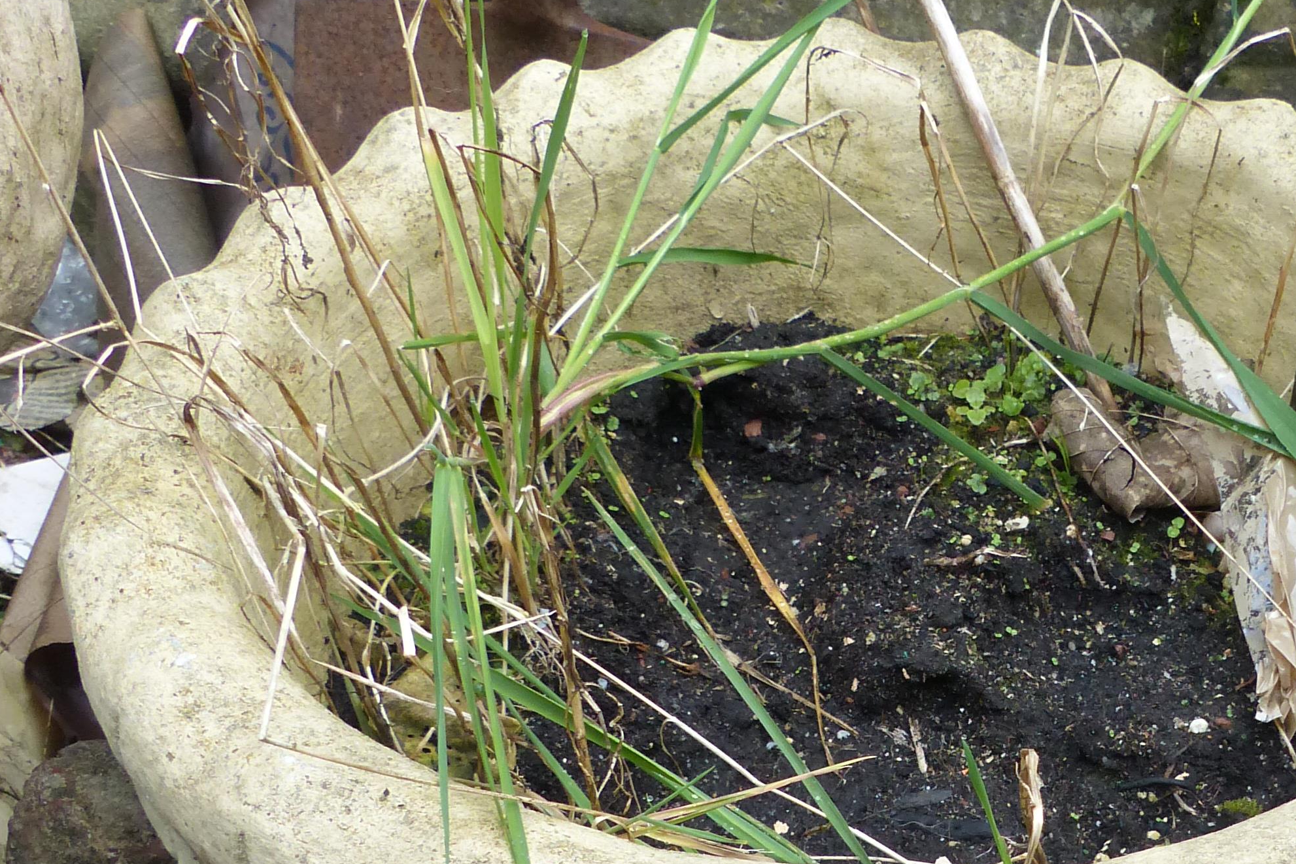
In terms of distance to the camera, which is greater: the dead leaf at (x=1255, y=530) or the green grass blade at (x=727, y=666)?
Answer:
dead leaf
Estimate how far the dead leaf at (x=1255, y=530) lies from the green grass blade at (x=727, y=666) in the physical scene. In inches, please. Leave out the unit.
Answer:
8.2
